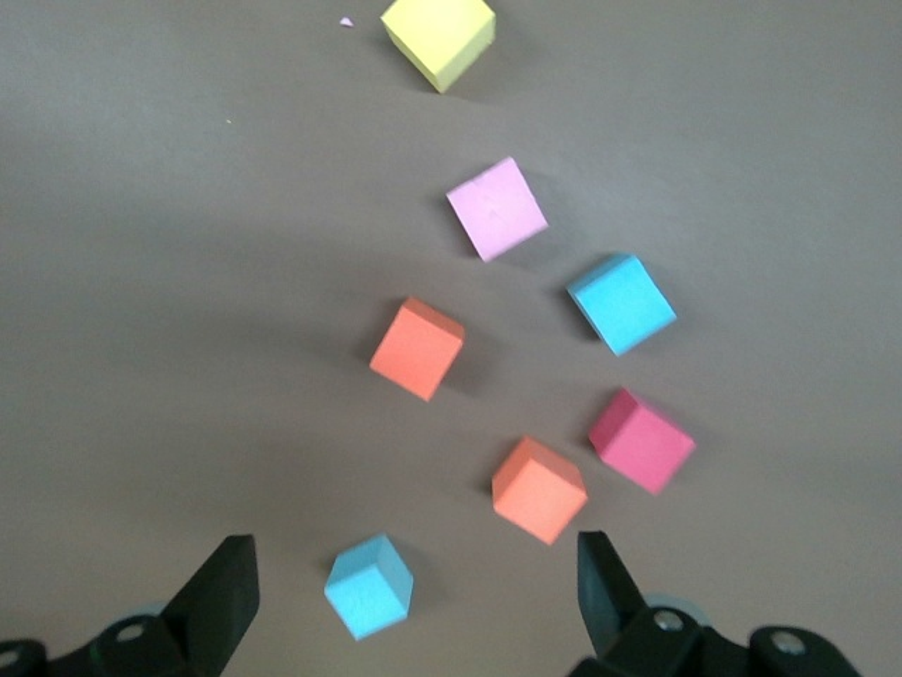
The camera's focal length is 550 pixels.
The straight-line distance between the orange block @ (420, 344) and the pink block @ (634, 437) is 20.0 centimetres.
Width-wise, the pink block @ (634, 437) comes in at 8.1 centimetres.
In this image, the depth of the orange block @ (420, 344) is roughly 46.1 centimetres.
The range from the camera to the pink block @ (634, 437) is 46.8 centimetres.
